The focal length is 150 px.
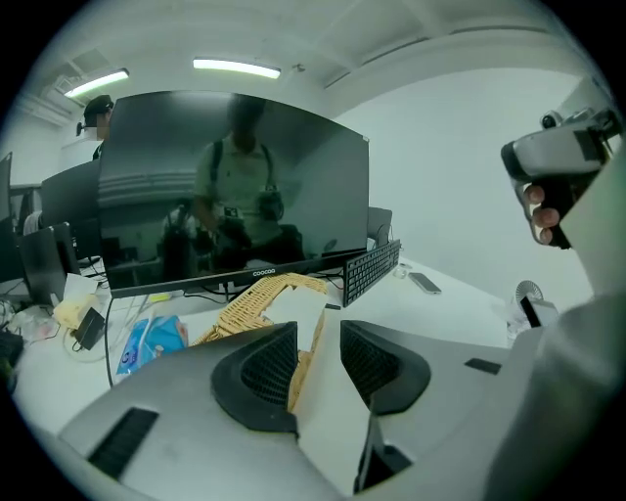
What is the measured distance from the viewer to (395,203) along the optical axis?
0.808 meters

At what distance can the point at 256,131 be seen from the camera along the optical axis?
0.218 metres

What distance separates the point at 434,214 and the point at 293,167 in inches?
28.92

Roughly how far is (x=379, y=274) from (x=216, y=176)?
51.8cm

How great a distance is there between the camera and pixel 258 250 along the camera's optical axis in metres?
0.267

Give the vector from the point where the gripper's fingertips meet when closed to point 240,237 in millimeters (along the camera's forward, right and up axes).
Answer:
(134, -142, 75)

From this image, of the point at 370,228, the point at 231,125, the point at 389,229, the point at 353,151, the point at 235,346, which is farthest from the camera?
the point at 389,229

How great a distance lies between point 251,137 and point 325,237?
10.11 inches

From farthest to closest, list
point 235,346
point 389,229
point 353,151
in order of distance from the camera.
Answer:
point 389,229 → point 353,151 → point 235,346

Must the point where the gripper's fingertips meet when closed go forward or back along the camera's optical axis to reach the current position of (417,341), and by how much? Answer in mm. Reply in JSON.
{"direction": "back", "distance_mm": 51}

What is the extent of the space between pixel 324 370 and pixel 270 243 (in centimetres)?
24.8

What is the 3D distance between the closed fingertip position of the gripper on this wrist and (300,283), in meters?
0.182

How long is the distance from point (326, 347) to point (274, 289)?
150 mm

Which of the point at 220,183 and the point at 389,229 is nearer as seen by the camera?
the point at 220,183

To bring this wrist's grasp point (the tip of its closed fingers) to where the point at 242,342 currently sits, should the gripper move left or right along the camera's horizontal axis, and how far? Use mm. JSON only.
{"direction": "left", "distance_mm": 51}

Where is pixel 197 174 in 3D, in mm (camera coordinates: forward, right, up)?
(185, -191, 121)

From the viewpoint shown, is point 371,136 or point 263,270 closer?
point 263,270

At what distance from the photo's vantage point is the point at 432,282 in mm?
506

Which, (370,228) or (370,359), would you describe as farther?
(370,228)

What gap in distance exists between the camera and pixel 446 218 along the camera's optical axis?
1.881 ft

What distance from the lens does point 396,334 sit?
0.074m

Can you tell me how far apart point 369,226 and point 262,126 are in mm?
473

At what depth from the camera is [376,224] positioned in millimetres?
572

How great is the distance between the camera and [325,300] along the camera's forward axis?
23.4 centimetres

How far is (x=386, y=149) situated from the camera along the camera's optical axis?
82.3 cm

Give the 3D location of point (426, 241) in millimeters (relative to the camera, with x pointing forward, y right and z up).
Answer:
(663, 578, 44)

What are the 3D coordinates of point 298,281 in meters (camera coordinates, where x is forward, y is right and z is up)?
(0.292, -0.035, -0.064)
